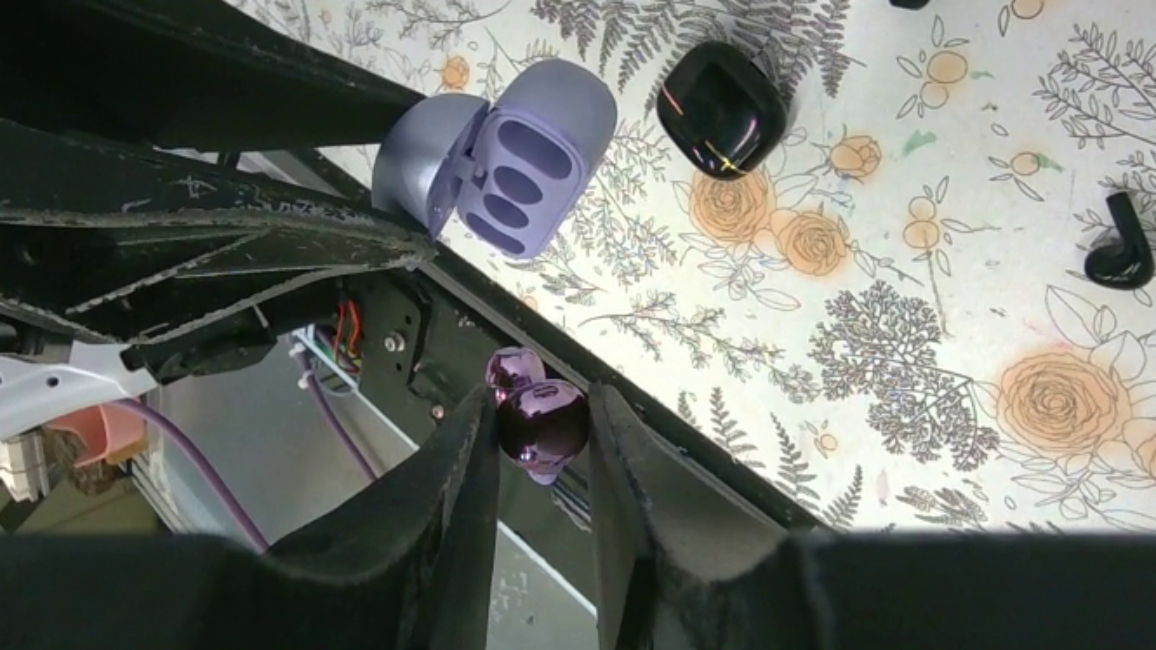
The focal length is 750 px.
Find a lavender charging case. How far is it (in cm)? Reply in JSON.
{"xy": [492, 164], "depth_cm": 17.5}
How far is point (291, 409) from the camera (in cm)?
64.3
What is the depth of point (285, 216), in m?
0.153
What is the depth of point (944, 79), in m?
0.266
